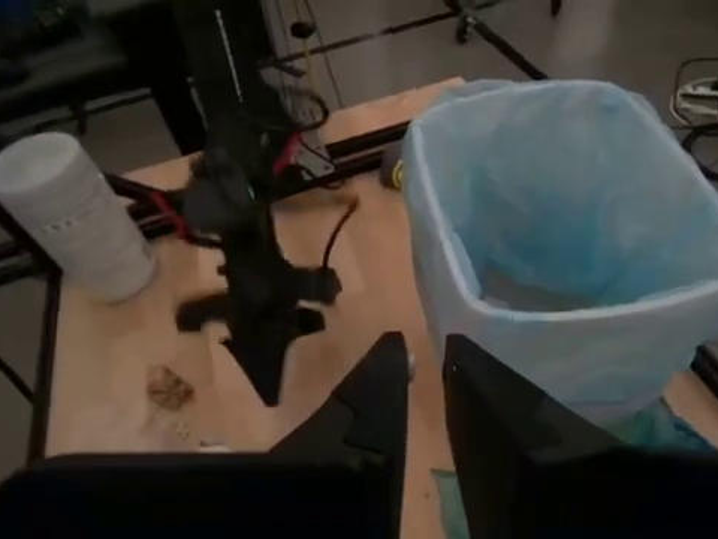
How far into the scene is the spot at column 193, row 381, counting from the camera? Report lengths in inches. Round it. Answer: 24 inches
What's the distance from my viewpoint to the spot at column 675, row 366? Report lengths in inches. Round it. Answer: 13 inches
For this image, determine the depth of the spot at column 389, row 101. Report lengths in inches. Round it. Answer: 35 inches
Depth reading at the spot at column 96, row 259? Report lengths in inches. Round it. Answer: 25 inches
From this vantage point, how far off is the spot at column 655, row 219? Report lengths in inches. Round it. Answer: 14 inches
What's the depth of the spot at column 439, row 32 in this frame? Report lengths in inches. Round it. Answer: 93 inches
